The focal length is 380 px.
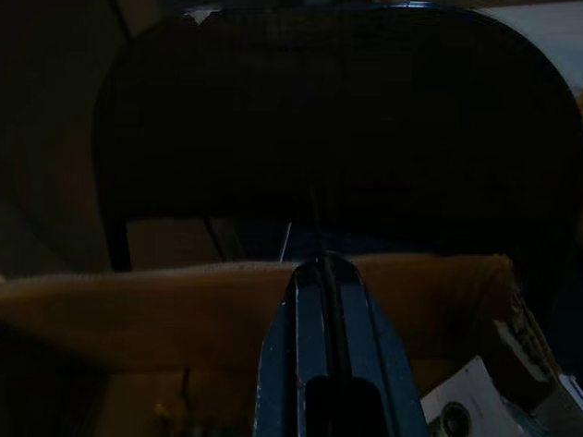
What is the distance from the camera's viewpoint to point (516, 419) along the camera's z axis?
0.213m

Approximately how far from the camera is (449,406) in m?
0.258

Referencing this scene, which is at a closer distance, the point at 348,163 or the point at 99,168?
the point at 348,163

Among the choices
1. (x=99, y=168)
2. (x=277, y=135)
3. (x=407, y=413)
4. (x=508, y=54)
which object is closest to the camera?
(x=407, y=413)

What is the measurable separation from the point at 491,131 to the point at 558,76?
50 mm

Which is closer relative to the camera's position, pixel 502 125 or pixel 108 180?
pixel 502 125

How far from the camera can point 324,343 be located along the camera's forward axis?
7.4 centimetres

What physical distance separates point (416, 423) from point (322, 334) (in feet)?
0.072

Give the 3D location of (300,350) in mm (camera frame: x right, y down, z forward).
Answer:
(2, 25, 72)

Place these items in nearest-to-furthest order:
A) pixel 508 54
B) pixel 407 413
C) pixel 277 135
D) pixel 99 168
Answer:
1. pixel 407 413
2. pixel 508 54
3. pixel 277 135
4. pixel 99 168

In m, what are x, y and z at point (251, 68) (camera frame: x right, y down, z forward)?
(-0.029, -0.108, 0.270)

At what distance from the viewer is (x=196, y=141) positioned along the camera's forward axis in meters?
0.306

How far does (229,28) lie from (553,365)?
29.6 centimetres

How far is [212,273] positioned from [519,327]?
21.4cm

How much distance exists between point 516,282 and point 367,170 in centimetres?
13.2

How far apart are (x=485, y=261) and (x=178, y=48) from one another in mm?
271

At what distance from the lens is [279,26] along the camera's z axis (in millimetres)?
254

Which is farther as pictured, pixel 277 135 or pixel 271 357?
pixel 277 135

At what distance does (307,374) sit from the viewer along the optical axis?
6.8 centimetres

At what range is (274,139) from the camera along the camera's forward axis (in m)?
0.287

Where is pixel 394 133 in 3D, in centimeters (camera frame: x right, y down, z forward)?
(7.2, -5.9, 26.1)

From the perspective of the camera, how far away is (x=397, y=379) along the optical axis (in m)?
0.068

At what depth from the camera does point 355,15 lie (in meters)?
0.242
